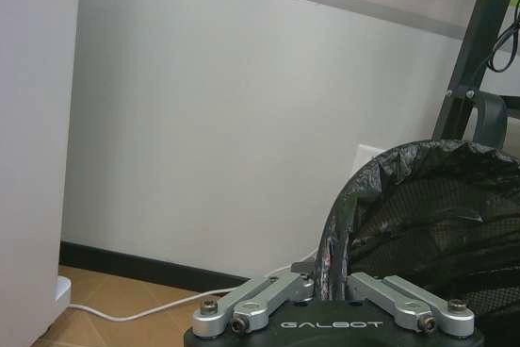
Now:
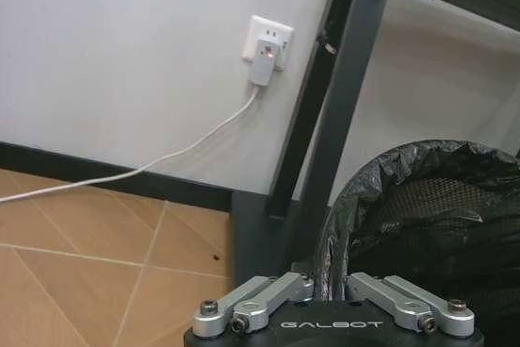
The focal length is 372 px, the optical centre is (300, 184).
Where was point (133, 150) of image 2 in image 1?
[249, 262]
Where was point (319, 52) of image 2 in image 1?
hidden
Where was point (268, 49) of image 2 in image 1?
hidden
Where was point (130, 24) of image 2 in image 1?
[255, 158]
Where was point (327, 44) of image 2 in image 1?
hidden
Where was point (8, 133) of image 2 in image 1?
[147, 250]
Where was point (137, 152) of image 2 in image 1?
[252, 263]
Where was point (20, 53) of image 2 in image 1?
[166, 185]
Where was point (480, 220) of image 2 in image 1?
moved
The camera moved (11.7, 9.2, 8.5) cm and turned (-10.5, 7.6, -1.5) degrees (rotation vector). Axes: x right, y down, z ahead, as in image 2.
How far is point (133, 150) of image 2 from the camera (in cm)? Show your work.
Same point in image 1: (249, 262)
Lens distortion: small
Without the rotation = (249, 262) rotated by (10.5, -7.6, 1.5) degrees = (198, 192)
Parallax in x = 198 − 133 = 65 px
Pixels from centre = 198 − 300 = -102 px
Depth = (focal length × move right − pixels from centre × move ahead) ÷ parallax = (372 × 11.7 − (-102) × 8.5) ÷ 65 = (4352.4 − (-867)) ÷ 65 = 5219.4 ÷ 65 = 80.3 cm
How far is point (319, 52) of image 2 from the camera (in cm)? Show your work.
Same point in image 1: hidden, so can't triangulate
Depth by eye ≈ 62.3 cm
